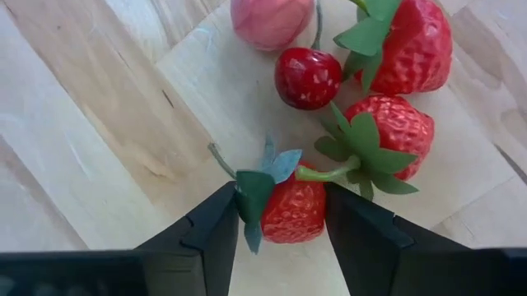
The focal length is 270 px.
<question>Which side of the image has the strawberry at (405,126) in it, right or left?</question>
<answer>right</answer>
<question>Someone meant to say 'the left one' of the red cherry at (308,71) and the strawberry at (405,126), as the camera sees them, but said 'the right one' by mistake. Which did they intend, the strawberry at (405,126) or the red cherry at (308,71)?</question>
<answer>the red cherry</answer>
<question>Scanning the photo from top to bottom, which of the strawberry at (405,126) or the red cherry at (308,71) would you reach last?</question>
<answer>the strawberry</answer>
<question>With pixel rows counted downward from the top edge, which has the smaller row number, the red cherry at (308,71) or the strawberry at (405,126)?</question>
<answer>the red cherry</answer>
